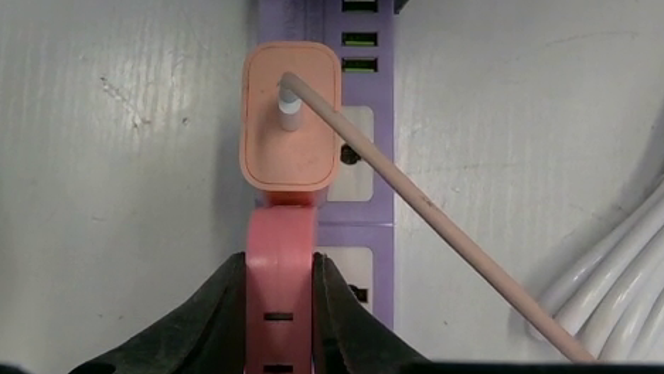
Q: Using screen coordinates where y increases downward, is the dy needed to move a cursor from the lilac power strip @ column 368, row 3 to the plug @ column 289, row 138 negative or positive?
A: Positive.
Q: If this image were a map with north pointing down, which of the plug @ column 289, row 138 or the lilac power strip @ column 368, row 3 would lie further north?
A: The plug.
